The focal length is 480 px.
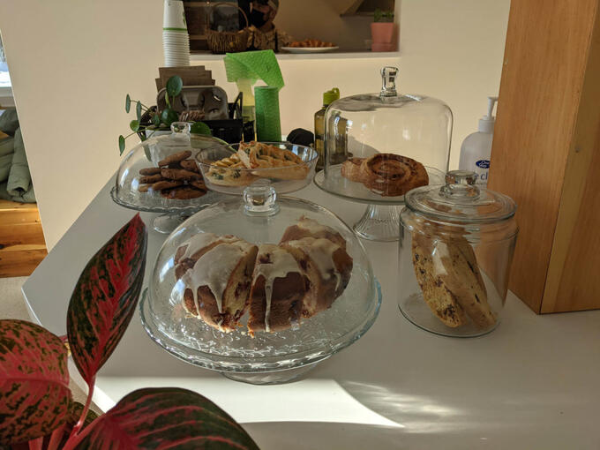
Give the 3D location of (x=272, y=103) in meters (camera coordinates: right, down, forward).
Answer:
(-0.07, -0.32, 1.29)

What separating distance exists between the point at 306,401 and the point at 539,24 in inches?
20.0

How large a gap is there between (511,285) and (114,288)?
0.54 m

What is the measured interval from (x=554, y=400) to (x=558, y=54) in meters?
0.37

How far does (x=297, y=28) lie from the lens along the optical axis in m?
2.75

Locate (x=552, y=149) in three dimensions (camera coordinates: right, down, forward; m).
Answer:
(0.29, -0.09, 0.56)

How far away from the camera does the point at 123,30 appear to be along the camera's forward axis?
215 centimetres

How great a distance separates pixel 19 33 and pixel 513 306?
228cm

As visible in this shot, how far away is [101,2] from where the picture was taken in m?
2.10

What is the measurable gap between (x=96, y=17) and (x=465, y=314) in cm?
215

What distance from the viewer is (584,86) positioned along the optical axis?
507 millimetres

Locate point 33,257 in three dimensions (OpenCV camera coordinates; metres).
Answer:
(-1.35, 0.16, 2.45)

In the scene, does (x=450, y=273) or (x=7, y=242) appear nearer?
(x=450, y=273)

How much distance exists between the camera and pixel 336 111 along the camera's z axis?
3.08ft

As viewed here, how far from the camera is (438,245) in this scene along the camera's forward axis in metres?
0.54

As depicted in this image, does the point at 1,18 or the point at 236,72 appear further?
the point at 1,18

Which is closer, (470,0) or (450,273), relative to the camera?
(450,273)

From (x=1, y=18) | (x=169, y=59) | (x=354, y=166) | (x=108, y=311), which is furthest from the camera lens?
(x=1, y=18)

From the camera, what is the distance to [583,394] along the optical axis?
1.52 feet

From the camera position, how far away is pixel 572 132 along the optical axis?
52 centimetres

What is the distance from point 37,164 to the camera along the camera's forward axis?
90.5 inches

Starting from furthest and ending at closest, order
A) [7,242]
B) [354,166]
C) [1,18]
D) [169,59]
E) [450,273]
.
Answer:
[7,242]
[1,18]
[169,59]
[354,166]
[450,273]

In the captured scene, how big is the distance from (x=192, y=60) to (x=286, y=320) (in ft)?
6.48
